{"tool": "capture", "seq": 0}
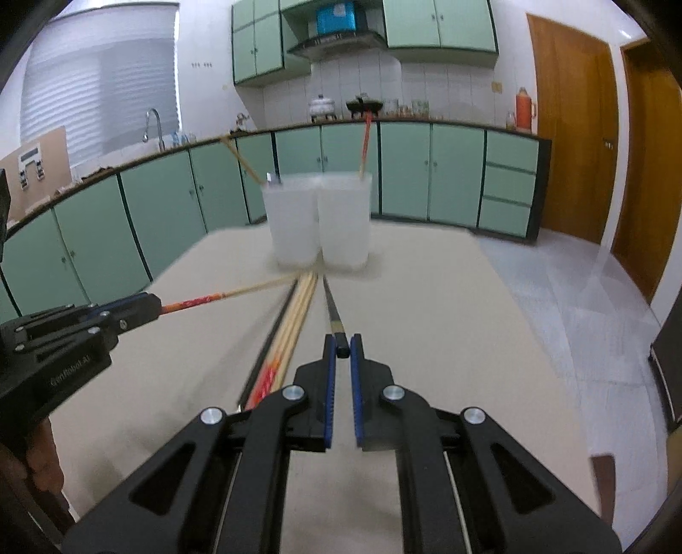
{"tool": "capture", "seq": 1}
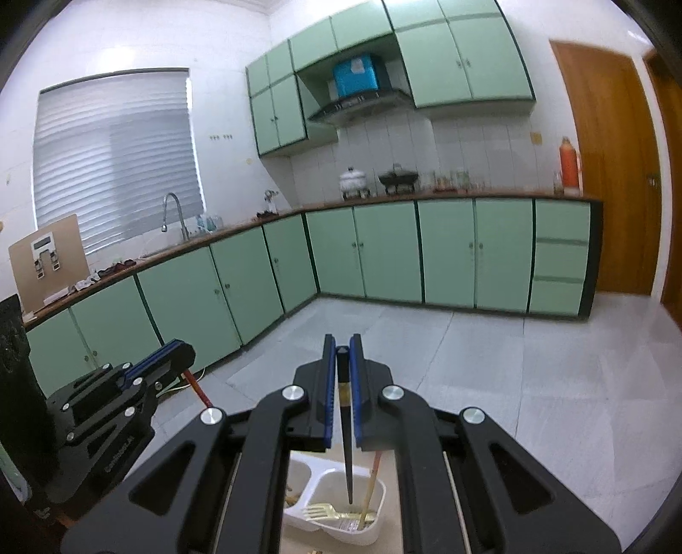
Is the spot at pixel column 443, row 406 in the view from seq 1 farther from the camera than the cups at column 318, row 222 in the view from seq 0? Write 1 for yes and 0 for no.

1

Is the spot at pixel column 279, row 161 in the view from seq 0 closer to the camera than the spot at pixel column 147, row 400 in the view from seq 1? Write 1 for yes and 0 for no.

0

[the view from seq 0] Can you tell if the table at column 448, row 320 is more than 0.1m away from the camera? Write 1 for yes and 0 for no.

1

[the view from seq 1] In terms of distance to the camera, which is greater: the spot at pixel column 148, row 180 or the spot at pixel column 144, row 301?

The spot at pixel column 148, row 180

